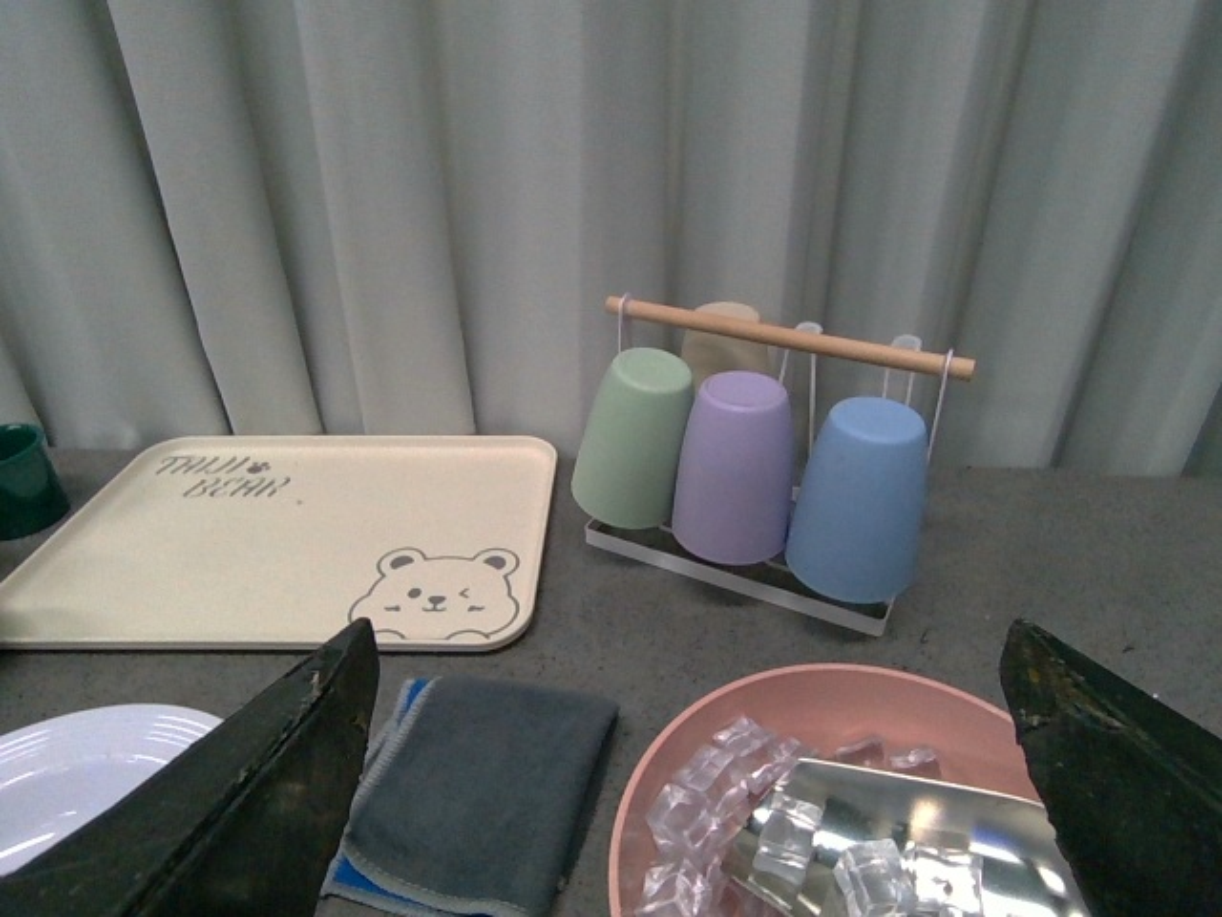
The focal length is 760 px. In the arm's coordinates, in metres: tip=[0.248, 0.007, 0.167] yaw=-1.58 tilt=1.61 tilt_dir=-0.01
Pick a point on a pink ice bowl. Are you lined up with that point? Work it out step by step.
Pink ice bowl: at (842, 803)
Where the gripper would land if lowered straight down: below the image
Offset right in the image ≈ 0.082 m
Offset up in the image ≈ 0.135 m
Image right, in the arm's axes = (cos(yaw), sin(yaw)) = (cos(-1.58), sin(-1.58)) = (-0.009, -1.000)
Image up, in the arm's axes = (-sin(yaw), cos(yaw)) = (1.000, -0.009)
Move = offset right * image right + offset up * image up = 0.082 * (-0.009, -1.000) + 0.135 * (1.000, -0.009) = (0.134, -0.083) m
New position = tip + move = (0.248, 0.007) + (0.134, -0.083) = (0.382, -0.076) m
Distance to move = sqrt(0.134^2 + (-0.083)^2) = 0.158 m
Lined up (within 0.02 m)? 0.158 >= 0.02, so no
